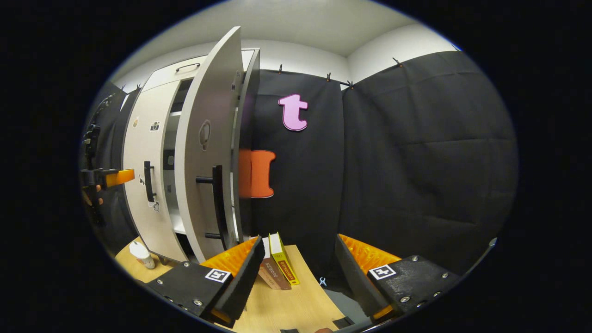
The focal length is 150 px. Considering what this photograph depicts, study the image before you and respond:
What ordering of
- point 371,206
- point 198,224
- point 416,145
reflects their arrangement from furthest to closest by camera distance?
point 371,206
point 416,145
point 198,224

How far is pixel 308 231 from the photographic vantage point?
0.49 metres

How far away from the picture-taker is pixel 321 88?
1.594 ft

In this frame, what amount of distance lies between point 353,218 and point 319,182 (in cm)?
19.4

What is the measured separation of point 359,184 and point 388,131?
0.22m

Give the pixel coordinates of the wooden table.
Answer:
(296, 305)

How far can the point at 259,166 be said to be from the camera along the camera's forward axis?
1.416 ft

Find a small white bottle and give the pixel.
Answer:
(141, 254)

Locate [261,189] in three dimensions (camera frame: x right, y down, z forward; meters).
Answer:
(-0.108, 0.069, 0.439)

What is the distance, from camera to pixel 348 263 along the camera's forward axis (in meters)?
0.09

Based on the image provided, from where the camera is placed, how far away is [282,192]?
46.2 cm

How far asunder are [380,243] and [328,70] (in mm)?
1166

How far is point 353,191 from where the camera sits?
488 mm

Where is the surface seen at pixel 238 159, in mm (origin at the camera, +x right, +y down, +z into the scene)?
(-79, -16, 189)

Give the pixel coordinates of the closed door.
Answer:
(144, 162)

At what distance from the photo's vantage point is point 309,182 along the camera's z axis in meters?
0.48

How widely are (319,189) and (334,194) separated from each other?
0.06 meters

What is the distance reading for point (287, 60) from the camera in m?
0.72

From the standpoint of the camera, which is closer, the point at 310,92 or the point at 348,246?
the point at 348,246

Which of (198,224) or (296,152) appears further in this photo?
(296,152)
